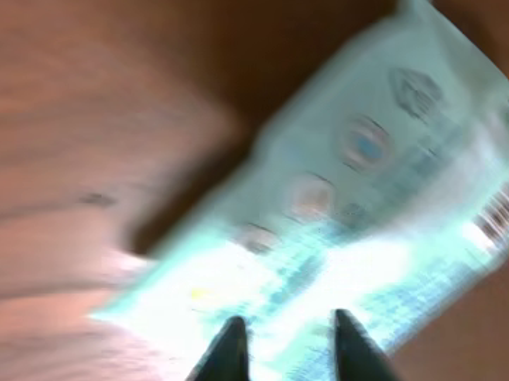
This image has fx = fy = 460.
fingertip-to-green pack lateral offset (cm; use signs: + is right) = 3.3
the green pack vertical offset from gripper line, tool frame (cm; count up as positive) = 2.4
the green pack forward distance from tips along the approach axis (cm) = 3.7
